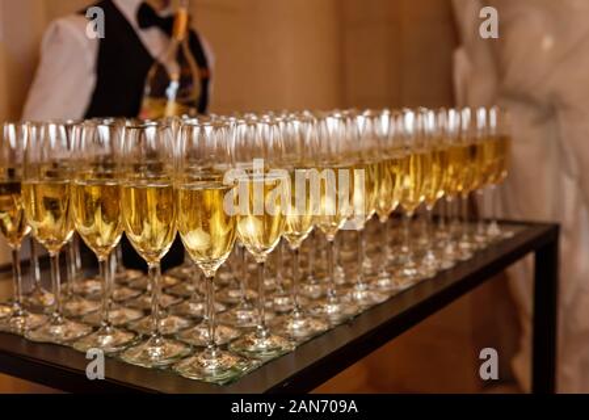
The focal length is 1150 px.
the glass stem near column 211, row 314 end-to-end length - 6.7 cm
the glass base near column 215, row 368 end-to-end length - 7.0 cm
the champagne glass near column 206, row 234 end-to-end length - 21.4 cm
grip width for the glass stem near column 211, row 314 - 0.8 cm
camera-to-glass stem near column 211, row 314 distance - 97.4 cm
distance from the glass stem near column 211, row 314 to the champagne glass near column 206, row 234 - 7.1 cm
